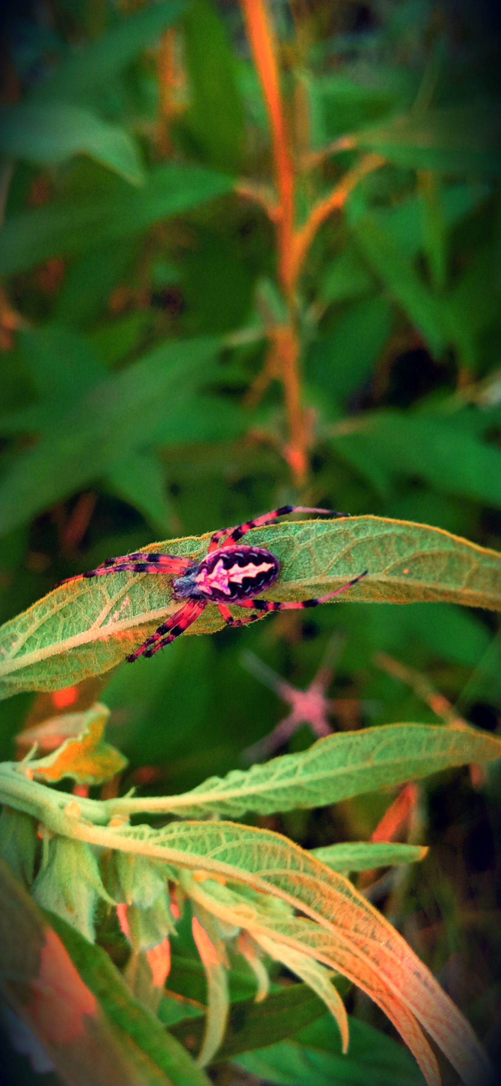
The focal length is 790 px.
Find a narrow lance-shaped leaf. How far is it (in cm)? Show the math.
Position in the image: (311, 978)
Edge pixels: (264, 935), (348, 1042)
Span in the image = √((348 − 264)² + (1042 − 935)²) = 136 px
True span ≈ 1.3 cm
Depth = focal length × true span ÷ span in the image = 790 × 1.3 ÷ 136 = 7.6 cm
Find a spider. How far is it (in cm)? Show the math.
Position in the image: (215, 579)
Edge pixels: (63, 583), (365, 570)
Span in the image = √((365 − 63)² + (583 − 570)²) = 302 px
True span ≈ 3.4 cm
Depth = focal length × true span ÷ span in the image = 790 × 3.4 ÷ 302 = 8.9 cm
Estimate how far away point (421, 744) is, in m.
0.076
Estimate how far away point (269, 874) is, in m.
0.067
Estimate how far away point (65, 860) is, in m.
0.071
